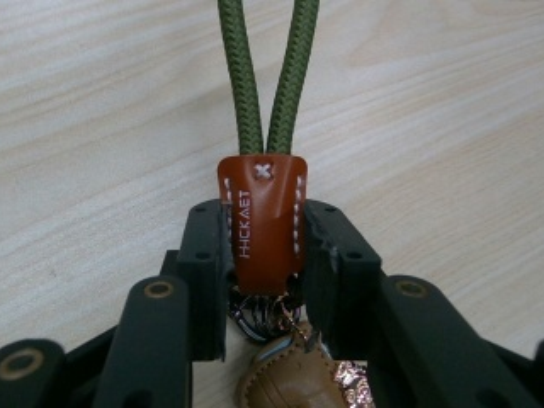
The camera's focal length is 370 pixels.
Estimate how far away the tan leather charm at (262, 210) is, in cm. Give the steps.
True span ≈ 3.7 cm
Endpoints: (262, 155), (262, 294)
Span in the image = 294 - 155 = 139 px
Distance from the camera = focal length * true span / span in the image = 370 * 3.7 / 139 = 9.8 cm
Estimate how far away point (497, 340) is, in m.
0.136
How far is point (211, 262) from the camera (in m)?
0.076
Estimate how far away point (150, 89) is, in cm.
14.5
